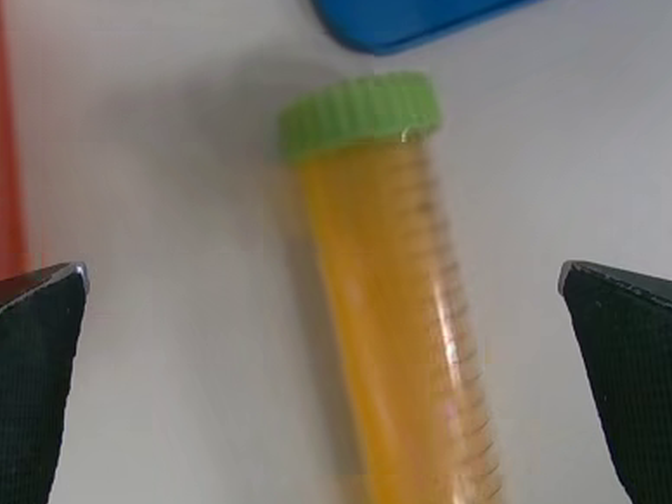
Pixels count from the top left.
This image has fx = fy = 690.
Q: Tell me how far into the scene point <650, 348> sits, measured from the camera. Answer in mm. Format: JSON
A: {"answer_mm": 83}
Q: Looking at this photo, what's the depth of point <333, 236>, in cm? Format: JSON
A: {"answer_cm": 14.5}
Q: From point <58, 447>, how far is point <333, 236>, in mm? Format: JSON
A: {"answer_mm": 76}
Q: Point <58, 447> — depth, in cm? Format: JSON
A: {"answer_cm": 8.3}
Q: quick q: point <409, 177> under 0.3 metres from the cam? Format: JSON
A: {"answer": true}
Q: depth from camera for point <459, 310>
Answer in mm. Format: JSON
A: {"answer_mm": 169}
